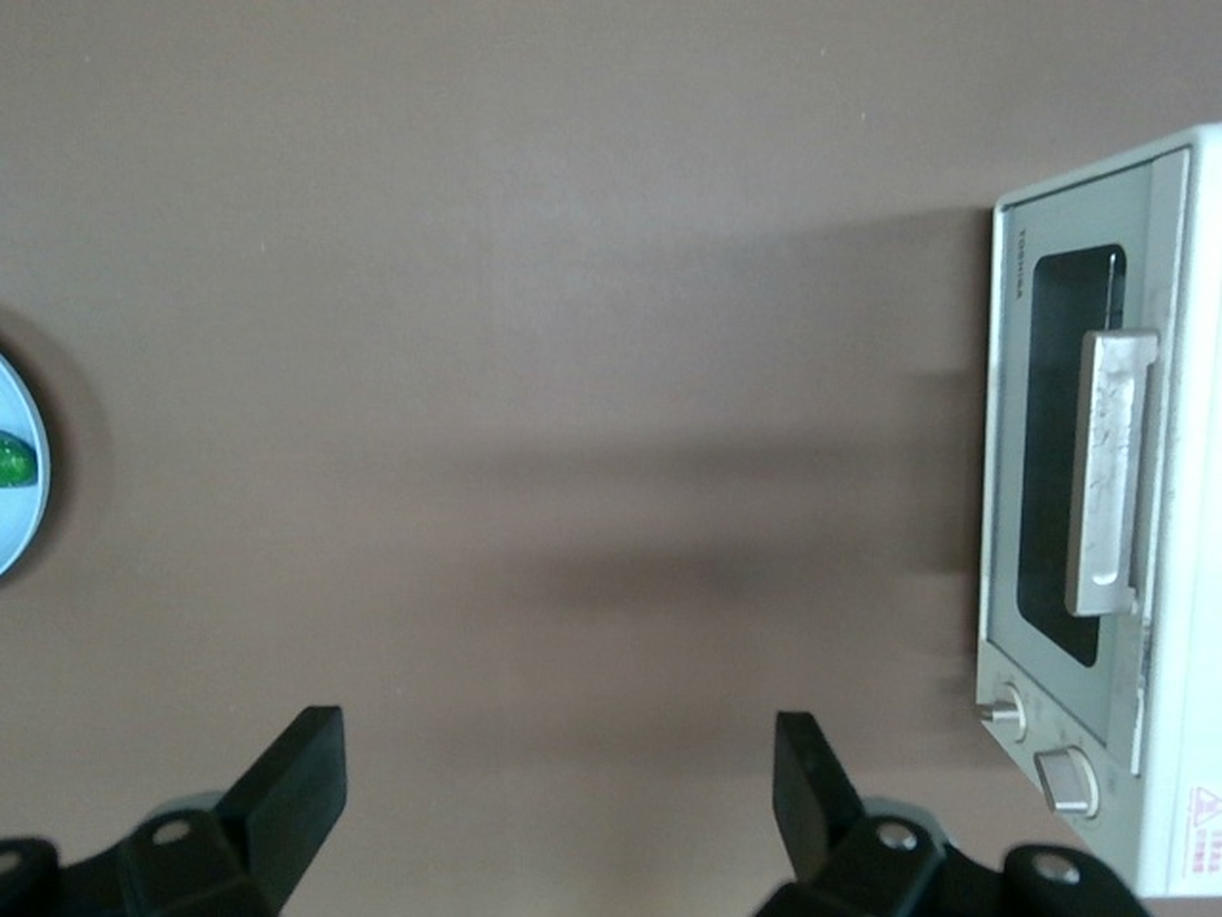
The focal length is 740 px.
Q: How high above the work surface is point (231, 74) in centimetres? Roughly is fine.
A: It's 0 centimeters up.
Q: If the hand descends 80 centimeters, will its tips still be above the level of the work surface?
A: no
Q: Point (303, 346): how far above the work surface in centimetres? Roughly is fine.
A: Its height is 0 centimeters.
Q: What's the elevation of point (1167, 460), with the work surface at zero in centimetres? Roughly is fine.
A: Its height is 20 centimeters.
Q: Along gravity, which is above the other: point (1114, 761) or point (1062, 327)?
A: It's point (1114, 761).
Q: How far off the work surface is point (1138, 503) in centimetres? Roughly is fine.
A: Its height is 19 centimeters.
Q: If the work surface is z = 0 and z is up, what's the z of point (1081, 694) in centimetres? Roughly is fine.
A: It's 15 centimeters up.
